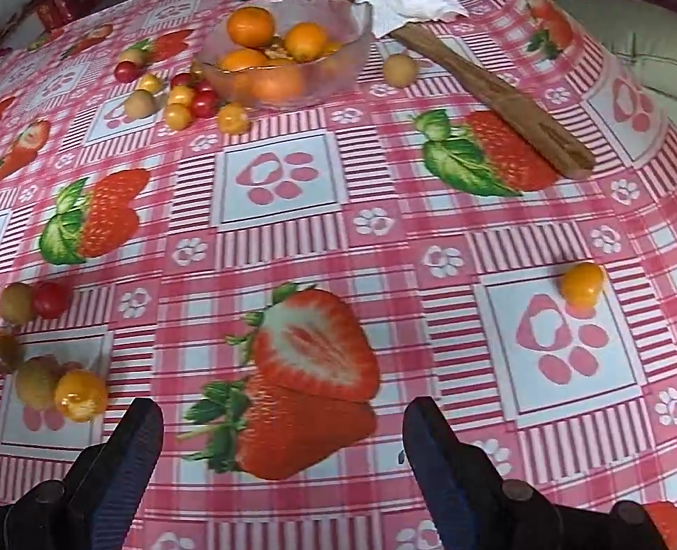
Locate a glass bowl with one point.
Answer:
(348, 49)

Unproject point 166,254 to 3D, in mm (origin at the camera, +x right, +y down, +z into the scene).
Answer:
(-93, -12, 221)

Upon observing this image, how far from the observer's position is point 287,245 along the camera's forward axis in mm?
216

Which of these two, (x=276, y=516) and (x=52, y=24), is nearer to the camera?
(x=276, y=516)

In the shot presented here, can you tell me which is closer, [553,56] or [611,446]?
[611,446]

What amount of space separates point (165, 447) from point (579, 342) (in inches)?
7.53

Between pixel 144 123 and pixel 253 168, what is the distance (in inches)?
4.88

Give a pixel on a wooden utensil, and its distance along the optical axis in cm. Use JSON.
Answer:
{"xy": [495, 91], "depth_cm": 26.3}

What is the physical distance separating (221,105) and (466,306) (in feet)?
0.725

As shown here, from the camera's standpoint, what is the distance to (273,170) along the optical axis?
0.250 meters

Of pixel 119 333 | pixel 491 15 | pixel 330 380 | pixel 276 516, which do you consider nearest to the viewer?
pixel 276 516

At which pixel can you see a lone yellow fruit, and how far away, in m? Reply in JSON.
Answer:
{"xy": [583, 285], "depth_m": 0.173}

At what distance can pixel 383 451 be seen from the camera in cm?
15.8

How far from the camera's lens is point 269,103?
0.864ft

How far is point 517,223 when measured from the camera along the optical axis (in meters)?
0.212

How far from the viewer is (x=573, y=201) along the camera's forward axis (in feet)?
0.713

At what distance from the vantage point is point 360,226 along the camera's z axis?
0.218 meters

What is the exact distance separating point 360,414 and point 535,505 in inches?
4.05

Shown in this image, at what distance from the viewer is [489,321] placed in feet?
0.605

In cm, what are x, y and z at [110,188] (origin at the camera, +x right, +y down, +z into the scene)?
(-15.5, -6.2, 26.1)
